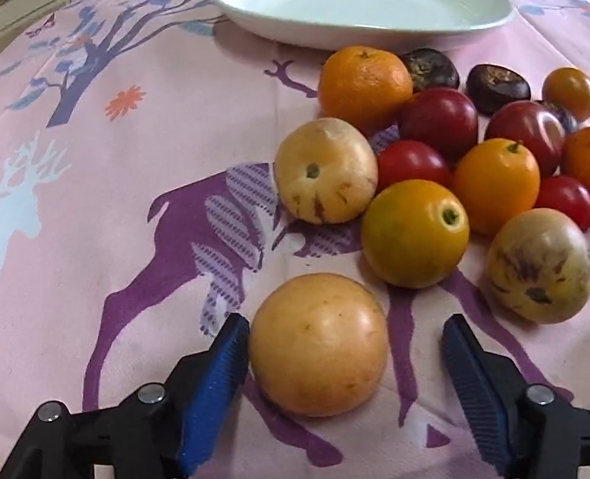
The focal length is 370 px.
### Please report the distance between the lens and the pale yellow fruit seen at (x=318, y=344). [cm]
roughly 9.5 cm

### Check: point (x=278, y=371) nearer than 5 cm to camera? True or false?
false

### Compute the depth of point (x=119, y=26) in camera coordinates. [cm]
roughly 31.7 cm

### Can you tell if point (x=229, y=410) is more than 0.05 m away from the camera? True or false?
true

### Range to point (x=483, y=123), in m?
roughly 0.183 m

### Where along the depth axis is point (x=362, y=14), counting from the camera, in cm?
roughly 27.2 cm

